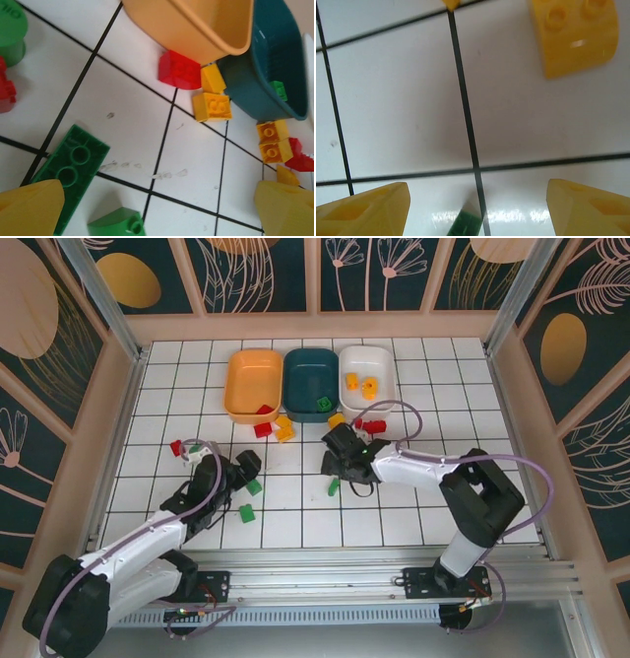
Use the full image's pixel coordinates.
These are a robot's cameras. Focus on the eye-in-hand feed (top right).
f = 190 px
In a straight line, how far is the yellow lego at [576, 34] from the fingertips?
Approximately 9 centimetres
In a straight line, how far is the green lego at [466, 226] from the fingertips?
Approximately 4 centimetres
